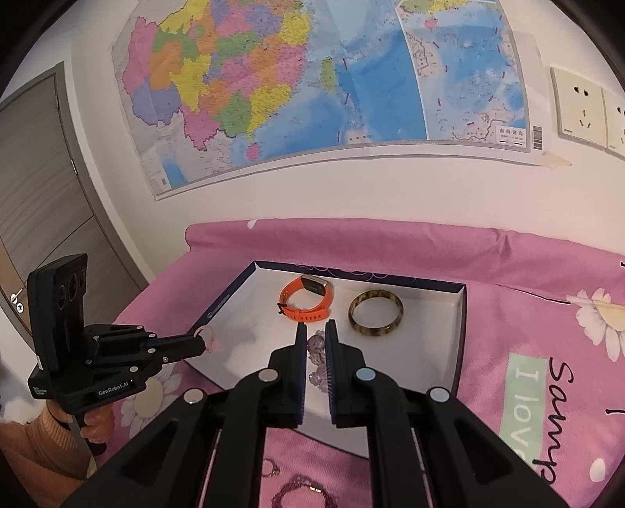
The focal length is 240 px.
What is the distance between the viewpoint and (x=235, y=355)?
0.265 metres

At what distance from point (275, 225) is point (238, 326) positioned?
0.207 metres

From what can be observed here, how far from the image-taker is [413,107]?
0.215 m

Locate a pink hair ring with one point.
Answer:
(206,337)

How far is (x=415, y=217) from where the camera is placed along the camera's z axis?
1.015 feet

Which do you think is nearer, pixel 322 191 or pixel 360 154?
pixel 360 154

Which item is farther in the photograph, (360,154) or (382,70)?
(360,154)

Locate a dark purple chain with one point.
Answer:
(300, 488)

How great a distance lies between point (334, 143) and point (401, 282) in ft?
0.673

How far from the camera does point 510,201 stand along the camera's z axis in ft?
0.713

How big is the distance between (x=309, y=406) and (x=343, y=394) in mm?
153

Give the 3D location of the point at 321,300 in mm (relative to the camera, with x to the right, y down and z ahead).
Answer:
(10, 38, 300)

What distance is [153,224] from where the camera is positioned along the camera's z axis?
0.791 meters

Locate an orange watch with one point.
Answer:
(308, 303)

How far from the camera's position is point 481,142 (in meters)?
0.198

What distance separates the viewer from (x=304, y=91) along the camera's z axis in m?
0.259

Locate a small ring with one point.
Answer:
(270,467)

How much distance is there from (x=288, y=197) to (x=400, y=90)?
254 mm

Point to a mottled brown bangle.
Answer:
[375, 312]

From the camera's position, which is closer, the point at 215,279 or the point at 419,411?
the point at 419,411

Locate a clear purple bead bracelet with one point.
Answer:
[317,351]

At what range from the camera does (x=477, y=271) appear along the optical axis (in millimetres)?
273

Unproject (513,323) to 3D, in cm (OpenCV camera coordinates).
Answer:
(21.1, 5.6, 18.4)
